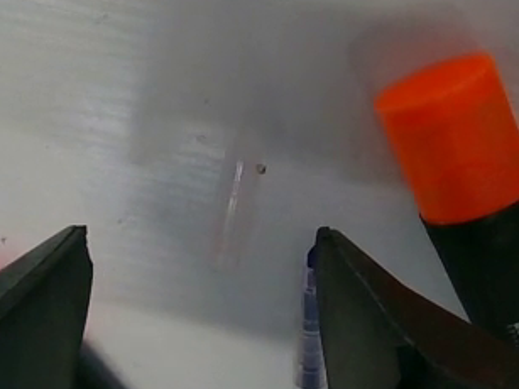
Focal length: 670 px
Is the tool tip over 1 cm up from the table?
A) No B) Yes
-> B
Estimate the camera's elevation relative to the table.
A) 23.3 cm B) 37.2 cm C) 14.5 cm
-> C
